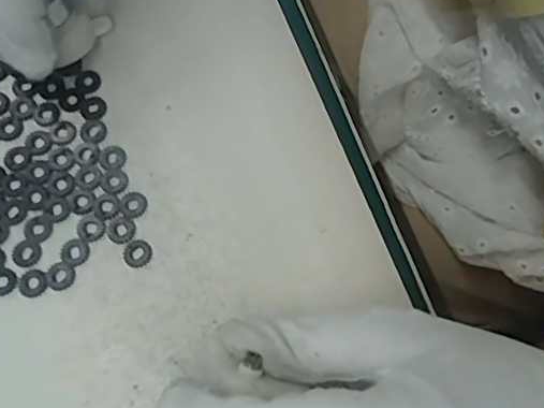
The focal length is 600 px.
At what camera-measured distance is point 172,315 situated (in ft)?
0.75

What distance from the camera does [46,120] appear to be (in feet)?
0.83

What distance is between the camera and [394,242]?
0.764 feet

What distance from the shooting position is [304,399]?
0.564ft

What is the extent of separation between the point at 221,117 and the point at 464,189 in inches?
7.61

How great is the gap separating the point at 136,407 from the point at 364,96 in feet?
0.78

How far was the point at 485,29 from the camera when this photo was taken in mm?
299

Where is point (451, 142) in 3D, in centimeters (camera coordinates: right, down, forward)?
(11.8, -4.0, 38.9)

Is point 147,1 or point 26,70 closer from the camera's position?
point 26,70

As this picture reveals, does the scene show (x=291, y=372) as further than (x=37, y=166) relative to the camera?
No

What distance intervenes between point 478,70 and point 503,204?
96 mm

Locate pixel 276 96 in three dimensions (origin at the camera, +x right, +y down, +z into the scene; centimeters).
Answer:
(0.2, -4.6, 25.7)

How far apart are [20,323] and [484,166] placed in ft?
0.92

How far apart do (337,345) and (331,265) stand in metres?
0.04

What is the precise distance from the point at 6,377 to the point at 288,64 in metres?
0.17

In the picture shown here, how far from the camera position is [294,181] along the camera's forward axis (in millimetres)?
242

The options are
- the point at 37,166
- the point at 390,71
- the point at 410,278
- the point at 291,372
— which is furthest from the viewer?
the point at 390,71

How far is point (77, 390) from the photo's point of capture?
0.22 meters

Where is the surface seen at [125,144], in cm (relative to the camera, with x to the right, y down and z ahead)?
(-6.0, -2.4, 25.0)

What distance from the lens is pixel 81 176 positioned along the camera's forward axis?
0.808 feet

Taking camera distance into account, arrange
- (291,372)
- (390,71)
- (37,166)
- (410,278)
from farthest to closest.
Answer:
(390,71), (37,166), (410,278), (291,372)

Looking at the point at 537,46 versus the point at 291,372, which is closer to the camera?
the point at 291,372

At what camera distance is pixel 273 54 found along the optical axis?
0.27m
